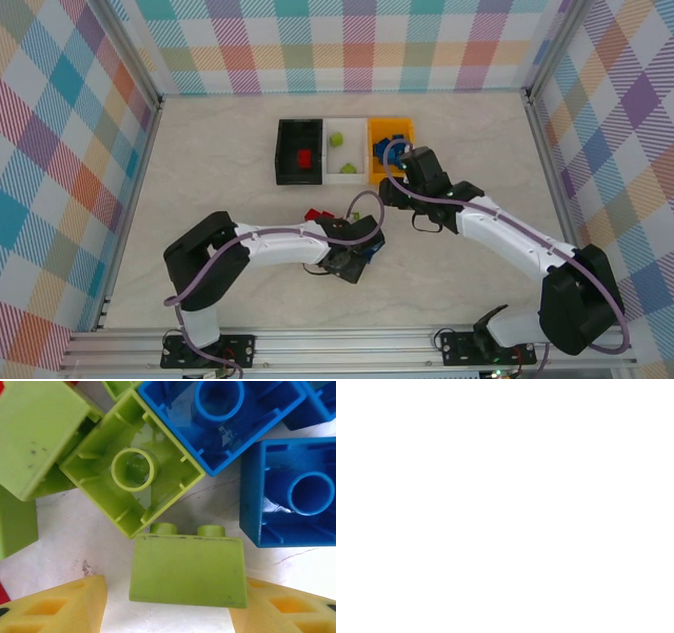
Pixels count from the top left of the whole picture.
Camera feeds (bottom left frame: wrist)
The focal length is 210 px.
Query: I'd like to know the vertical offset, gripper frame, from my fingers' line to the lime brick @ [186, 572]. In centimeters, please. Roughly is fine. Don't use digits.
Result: three centimetres up
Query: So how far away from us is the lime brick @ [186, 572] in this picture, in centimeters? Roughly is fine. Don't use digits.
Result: six centimetres
